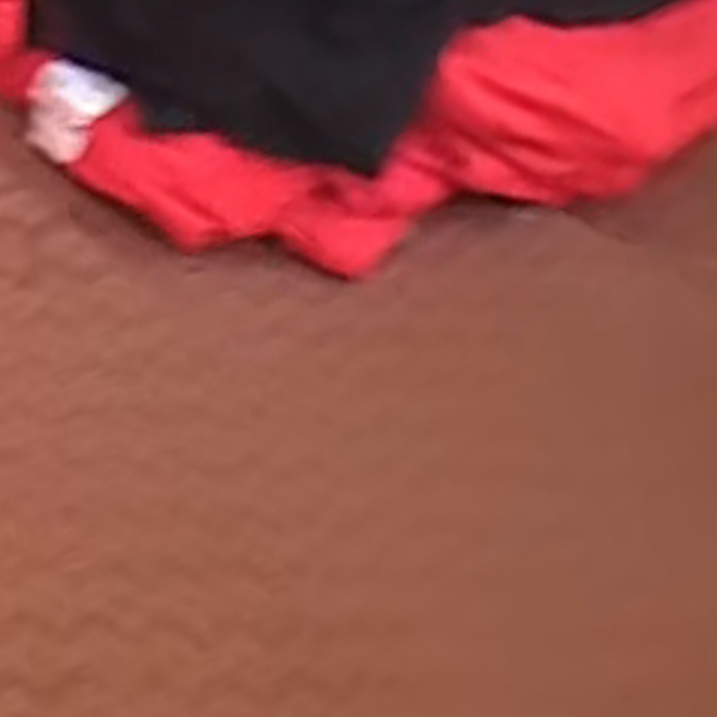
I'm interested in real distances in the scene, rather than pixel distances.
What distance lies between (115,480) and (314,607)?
7.5 centimetres

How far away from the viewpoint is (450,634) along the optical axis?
50.2 centimetres

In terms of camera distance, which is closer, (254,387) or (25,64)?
(254,387)

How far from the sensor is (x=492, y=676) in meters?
0.492

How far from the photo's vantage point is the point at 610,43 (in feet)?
2.188

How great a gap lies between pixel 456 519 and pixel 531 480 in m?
0.030

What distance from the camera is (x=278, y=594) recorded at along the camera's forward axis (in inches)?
19.91

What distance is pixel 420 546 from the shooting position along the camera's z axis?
0.525 m

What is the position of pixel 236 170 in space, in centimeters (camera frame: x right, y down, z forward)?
(-4.2, -6.5, 59.7)

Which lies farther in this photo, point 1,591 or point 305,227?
point 305,227

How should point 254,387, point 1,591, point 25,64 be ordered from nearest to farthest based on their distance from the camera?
point 1,591 → point 254,387 → point 25,64

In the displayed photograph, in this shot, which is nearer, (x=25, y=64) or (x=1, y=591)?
(x=1, y=591)

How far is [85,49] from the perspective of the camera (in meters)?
0.616

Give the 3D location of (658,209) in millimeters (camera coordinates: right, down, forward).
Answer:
(113, -57, 666)

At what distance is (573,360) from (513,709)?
0.491 feet

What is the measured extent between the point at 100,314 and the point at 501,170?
154mm

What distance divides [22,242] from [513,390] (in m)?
0.175

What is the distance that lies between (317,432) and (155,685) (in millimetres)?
112

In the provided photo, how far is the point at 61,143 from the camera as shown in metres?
0.618

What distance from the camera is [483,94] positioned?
61.2cm

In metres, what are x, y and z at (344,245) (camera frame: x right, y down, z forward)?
(-0.005, -0.040, 0.609)

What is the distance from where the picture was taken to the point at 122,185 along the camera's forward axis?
0.606 m

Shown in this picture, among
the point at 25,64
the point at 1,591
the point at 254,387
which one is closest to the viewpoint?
the point at 1,591
